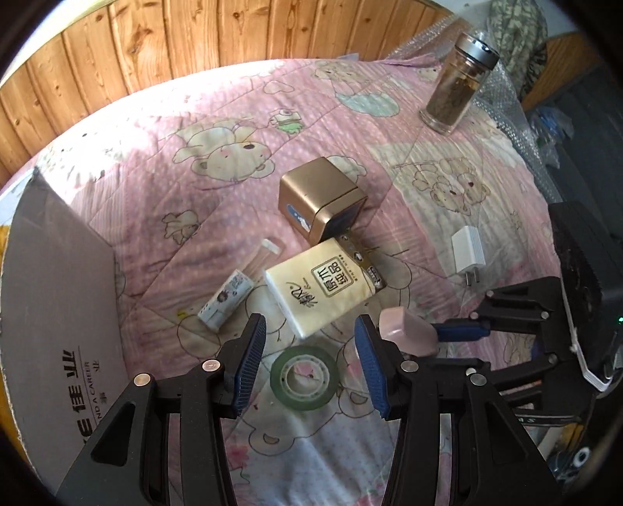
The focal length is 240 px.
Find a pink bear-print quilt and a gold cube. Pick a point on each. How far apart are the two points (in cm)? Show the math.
Pink bear-print quilt: pixel (195, 117), depth ≈ 24.7 cm
Gold cube: pixel (319, 199), depth ≈ 16.3 cm
Difference in the image plane ≈ 20.8 cm
Depth difference = 24.7 - 16.3 = 8.4 cm
Total distance = √(difference in the image plane² + depth difference²) = √(20.8² + 8.4²) = 22.4 cm
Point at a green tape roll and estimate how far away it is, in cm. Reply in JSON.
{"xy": [304, 378], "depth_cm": 15.3}
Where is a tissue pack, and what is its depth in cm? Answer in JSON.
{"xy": [323, 288], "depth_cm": 15.8}
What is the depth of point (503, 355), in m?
0.178
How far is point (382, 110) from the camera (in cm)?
30.5
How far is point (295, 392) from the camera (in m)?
0.147
